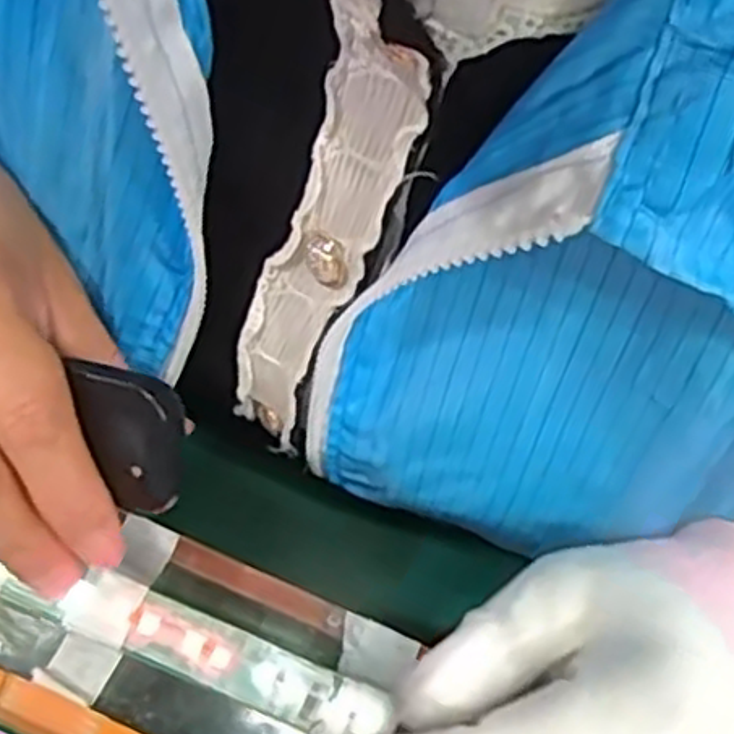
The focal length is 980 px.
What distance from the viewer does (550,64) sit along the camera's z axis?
201 mm

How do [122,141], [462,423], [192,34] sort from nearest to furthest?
[192,34]
[122,141]
[462,423]

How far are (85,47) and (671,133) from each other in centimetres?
13.5

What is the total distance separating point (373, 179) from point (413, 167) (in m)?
0.013

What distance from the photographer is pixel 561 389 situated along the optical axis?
0.831ft

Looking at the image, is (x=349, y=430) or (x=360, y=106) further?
(x=349, y=430)

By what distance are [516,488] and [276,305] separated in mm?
87

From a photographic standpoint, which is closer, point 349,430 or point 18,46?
point 18,46

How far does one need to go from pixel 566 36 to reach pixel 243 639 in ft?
0.573

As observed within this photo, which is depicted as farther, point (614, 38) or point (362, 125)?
point (362, 125)

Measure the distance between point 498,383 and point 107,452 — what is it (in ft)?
0.336

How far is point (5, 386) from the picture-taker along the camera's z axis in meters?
0.232

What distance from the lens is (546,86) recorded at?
20.0cm

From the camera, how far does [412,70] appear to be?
199mm

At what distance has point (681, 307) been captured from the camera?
0.223m

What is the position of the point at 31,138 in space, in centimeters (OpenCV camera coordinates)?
(-8.9, -6.1, 25.9)

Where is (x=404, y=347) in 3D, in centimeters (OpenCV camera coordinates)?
(1.0, -0.5, 26.4)

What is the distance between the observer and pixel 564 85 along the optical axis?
197 millimetres

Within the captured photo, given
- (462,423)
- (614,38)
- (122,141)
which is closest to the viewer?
(614,38)

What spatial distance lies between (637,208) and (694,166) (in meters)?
0.012

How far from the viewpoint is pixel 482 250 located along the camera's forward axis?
205 mm

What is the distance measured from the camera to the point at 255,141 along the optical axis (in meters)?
0.246

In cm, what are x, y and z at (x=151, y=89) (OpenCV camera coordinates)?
(-4.8, -6.1, 21.7)
